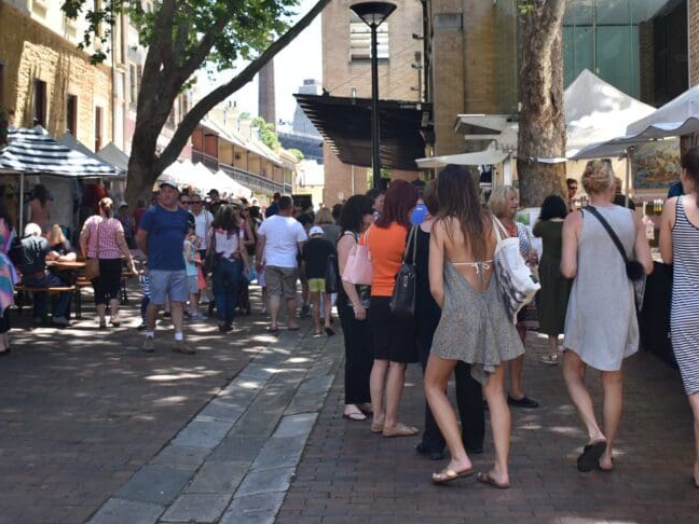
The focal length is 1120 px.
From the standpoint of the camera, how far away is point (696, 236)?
5.80 metres

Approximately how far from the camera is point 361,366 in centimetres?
822

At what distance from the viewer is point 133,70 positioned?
38998mm

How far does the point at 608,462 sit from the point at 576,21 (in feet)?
53.1

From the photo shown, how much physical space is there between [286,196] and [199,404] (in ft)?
18.3

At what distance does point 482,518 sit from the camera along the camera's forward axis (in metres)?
5.55

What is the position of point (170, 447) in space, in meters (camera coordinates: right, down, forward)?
(-1.21, 1.26, 7.62)

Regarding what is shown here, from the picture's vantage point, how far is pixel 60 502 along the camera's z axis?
6.07 metres

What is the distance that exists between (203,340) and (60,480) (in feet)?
22.0

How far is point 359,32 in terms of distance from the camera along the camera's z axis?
51.2 m

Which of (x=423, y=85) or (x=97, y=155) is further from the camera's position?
(x=423, y=85)

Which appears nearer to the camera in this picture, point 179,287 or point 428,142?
point 179,287

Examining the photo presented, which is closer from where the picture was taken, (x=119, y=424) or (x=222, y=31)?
(x=119, y=424)

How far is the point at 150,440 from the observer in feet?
25.4

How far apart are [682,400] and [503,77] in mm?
16015

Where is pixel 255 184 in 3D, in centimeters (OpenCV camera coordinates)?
(-620, -507, 7377)

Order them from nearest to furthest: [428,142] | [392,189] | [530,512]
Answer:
[530,512], [392,189], [428,142]

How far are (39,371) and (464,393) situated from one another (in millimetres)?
5028

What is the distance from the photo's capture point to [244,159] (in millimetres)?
77120

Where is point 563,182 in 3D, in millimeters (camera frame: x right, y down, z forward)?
(2463, -912, 12912)

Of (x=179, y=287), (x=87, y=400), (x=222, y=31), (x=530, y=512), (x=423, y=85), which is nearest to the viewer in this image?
(x=530, y=512)

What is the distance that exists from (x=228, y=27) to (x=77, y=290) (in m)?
9.18

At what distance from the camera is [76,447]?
7.38 meters
